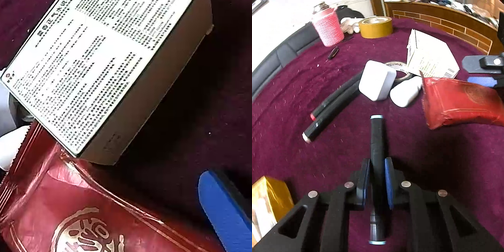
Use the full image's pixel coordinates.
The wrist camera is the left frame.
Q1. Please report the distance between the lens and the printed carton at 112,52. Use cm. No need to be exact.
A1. The camera is 12 cm from the printed carton at 112,52.

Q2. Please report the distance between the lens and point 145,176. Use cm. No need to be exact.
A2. The camera is 14 cm from point 145,176.

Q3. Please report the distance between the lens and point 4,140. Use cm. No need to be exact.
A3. The camera is 19 cm from point 4,140.

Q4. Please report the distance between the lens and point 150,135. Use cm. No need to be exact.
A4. The camera is 15 cm from point 150,135.

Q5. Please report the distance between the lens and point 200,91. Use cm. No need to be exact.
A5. The camera is 14 cm from point 200,91.

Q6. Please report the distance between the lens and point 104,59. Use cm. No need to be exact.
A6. The camera is 12 cm from point 104,59.

